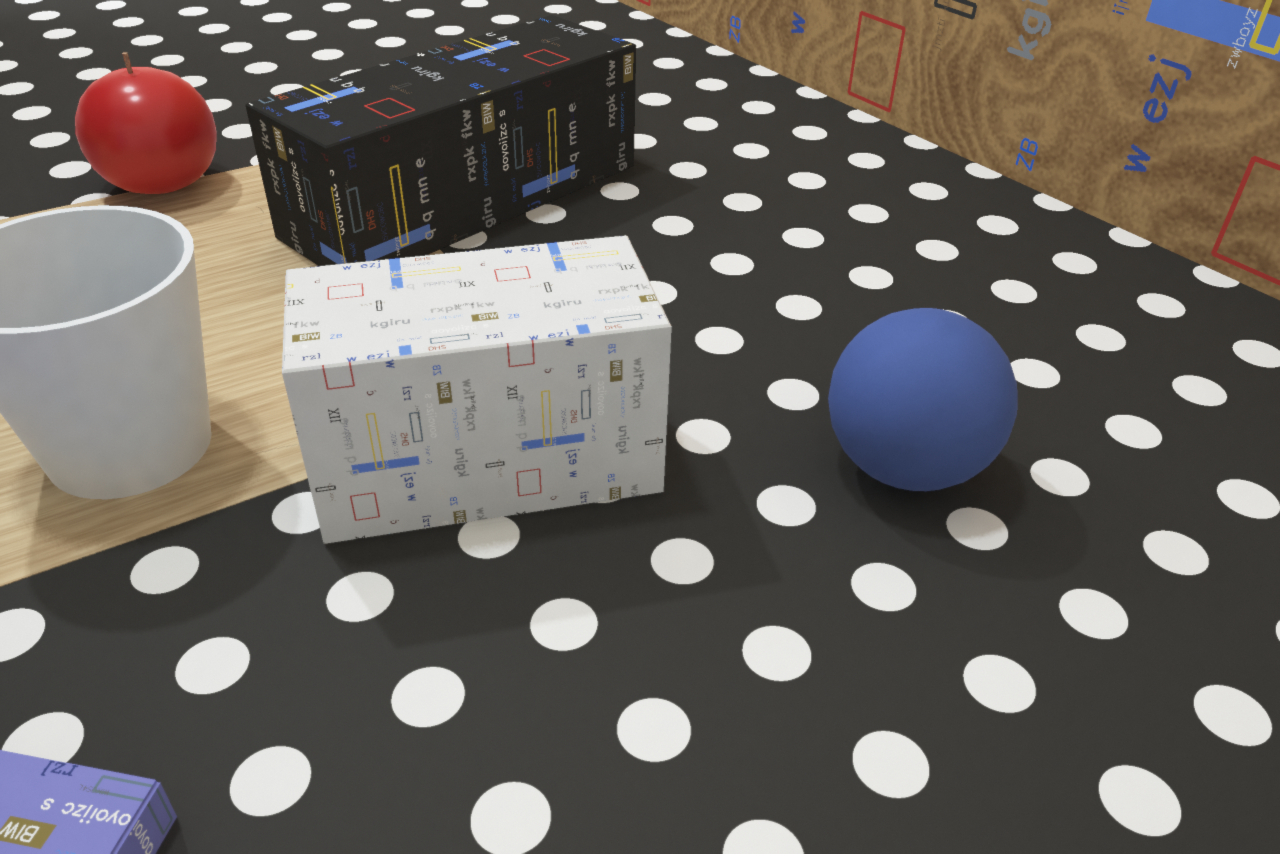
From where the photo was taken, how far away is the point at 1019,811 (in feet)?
0.934

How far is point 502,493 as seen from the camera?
1.189 ft

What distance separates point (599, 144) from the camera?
569 mm

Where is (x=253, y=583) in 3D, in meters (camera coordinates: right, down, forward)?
(-0.130, 0.052, 0.344)

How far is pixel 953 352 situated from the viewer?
0.346 meters

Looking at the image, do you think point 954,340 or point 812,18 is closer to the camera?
point 954,340

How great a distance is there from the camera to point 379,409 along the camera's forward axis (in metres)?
0.328

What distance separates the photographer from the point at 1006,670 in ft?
1.058

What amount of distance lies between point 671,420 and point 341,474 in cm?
13.7

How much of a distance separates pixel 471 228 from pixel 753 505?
0.237 meters

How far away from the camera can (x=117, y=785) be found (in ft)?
0.872

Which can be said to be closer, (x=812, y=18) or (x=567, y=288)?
(x=567, y=288)

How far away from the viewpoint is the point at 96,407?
0.341 m

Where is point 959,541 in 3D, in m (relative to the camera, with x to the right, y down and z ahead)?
(0.114, 0.041, 0.366)

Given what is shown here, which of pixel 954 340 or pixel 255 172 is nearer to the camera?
pixel 954 340

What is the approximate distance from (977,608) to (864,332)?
0.104 metres

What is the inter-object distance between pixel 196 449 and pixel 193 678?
10.5 cm
